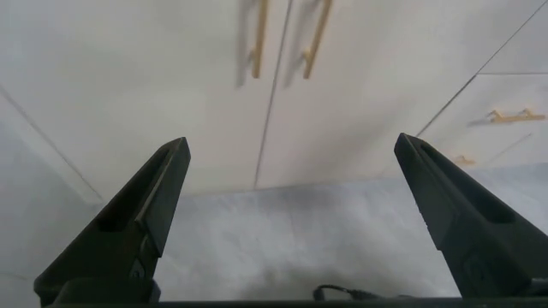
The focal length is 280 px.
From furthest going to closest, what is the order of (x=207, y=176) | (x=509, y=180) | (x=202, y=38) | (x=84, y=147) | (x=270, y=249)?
(x=509, y=180) → (x=270, y=249) → (x=207, y=176) → (x=84, y=147) → (x=202, y=38)

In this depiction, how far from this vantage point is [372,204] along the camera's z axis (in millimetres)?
970

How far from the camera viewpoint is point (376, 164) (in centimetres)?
84.4

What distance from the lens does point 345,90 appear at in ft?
1.701

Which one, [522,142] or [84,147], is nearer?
[84,147]

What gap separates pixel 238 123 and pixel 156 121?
0.146m

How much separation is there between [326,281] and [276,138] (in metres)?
0.476

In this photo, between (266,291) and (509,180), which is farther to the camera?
(509,180)

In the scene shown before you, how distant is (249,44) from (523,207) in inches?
52.14

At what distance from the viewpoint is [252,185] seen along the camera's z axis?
2.559ft

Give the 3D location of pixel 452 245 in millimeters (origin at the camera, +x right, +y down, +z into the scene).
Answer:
(59, 29, 90)

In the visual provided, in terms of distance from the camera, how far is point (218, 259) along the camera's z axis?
794 millimetres

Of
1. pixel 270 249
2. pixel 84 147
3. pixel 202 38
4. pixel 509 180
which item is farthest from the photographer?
pixel 509 180

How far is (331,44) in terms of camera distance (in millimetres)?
420

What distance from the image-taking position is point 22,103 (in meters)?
0.398

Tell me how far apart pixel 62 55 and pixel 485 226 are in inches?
17.69

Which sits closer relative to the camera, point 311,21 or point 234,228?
point 311,21

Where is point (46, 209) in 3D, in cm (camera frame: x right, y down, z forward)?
(-41.8, 9.8, 51.3)

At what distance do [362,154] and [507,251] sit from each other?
716 mm

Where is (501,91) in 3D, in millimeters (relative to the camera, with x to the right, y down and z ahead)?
(530, -152, 636)

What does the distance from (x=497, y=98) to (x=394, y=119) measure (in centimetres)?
26.6

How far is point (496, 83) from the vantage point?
0.605 meters

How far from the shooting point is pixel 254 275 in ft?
2.579
